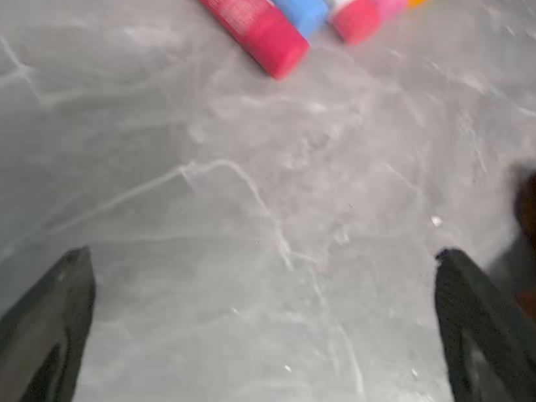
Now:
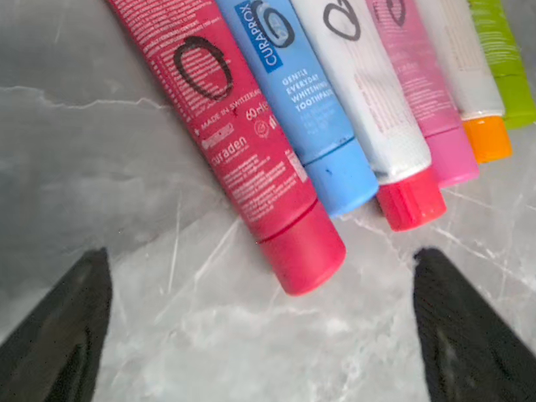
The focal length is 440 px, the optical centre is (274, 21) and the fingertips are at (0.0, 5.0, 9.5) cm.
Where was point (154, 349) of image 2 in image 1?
[193, 119]
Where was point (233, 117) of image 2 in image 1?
out of view
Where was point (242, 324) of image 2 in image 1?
[249, 105]
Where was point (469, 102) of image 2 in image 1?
out of view
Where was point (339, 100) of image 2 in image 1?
out of view
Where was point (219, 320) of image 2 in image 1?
[233, 103]
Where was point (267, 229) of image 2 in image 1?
[251, 36]
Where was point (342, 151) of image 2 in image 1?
out of view
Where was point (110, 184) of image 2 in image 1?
[147, 30]
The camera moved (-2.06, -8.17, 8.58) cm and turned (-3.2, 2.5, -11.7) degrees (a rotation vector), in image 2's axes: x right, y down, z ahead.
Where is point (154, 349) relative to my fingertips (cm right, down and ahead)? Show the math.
Same point in image 1: (193, 119)
Lens distortion: small
With the camera's turn undone = (193, 119) rotated by (3.2, -2.5, 11.7) degrees = (158, 74)
Disparity in y = 74 - 349 = -275 px
Pixels from centre = 74 - 21 = 53 px
Depth = (focal length * move down - pixels from centre * move ahead) / disparity = (440 * (-8.17) - 53 * 8.58) / (-275) = (-3594.8 - 454.74) / (-275) = -4049.54 / (-275) = 14.7 cm
Right of the camera: about -4.0 cm
Down from the camera: about 10.3 cm
From the fingertips = (right, down, depth) - fingertips = (-4.0, 10.3, 14.7) - (0.0, 5.0, 9.5) = (-4.0, 5.3, 5.2) cm
Between the fingers? no
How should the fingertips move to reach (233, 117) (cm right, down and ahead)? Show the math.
Same point in image 1: out of view, so can't triangulate
Depth by eye: about 16.9 cm
Right of the camera: about -1.6 cm
Down from the camera: about 3.5 cm
From the fingertips = (right, down, depth) - fingertips = (-1.6, 3.5, 16.9) - (0.0, 5.0, 9.5) = (-1.6, -1.5, 7.4) cm
Between the fingers? no
